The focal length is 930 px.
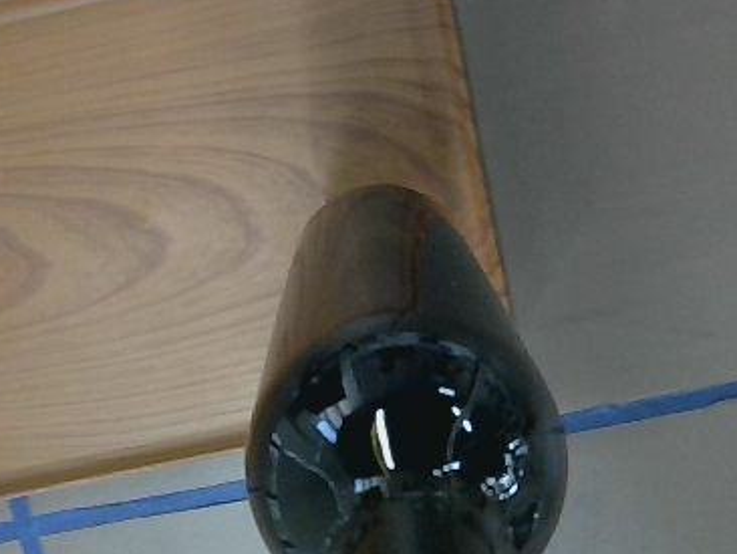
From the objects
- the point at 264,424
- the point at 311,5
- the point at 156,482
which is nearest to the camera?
the point at 264,424

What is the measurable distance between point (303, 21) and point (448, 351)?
9.90 inches

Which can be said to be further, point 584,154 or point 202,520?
point 202,520

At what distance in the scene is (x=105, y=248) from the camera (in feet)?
1.417

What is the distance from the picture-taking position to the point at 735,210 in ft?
1.404

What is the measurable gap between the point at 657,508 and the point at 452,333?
287 mm

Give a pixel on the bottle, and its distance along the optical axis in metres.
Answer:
[405,428], 0.197 metres

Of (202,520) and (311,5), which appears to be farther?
(202,520)

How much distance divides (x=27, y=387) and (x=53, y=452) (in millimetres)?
34

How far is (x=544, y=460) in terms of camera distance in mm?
206

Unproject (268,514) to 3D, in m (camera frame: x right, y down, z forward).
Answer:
(-0.023, 0.054, 0.207)

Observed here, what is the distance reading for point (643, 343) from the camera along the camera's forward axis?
437 millimetres

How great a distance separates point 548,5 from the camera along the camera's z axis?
41.6cm

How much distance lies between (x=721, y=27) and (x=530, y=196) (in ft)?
0.360

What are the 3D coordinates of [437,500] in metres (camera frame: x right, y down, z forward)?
(0.014, 0.045, 0.185)

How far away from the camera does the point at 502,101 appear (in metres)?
0.423

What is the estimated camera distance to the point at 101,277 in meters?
0.434

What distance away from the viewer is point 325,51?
16.45 inches
